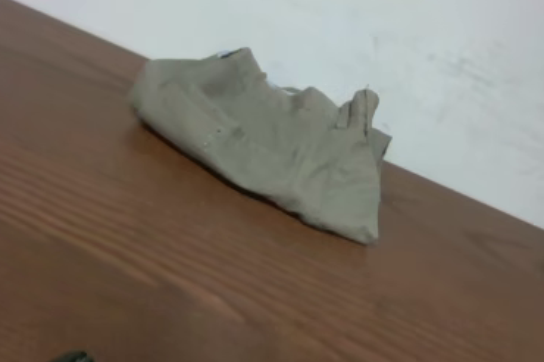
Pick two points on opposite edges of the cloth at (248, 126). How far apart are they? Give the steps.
True size ≈ 25.1 cm
Edges: (134, 88), (379, 171)
Apparent size = √((379 − 134)² + (171 − 88)²) = 259 px
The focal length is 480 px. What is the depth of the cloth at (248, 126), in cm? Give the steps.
Distance = focal length × true size / apparent size = 480 × 25.1 / 259 = 46.5 cm
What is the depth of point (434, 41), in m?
0.553
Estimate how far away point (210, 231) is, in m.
0.388
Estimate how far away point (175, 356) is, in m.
0.284
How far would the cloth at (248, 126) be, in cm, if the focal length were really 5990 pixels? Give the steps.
Distance = focal length × true size / apparent size = 5990 × 25.1 / 259 = 580.5 cm
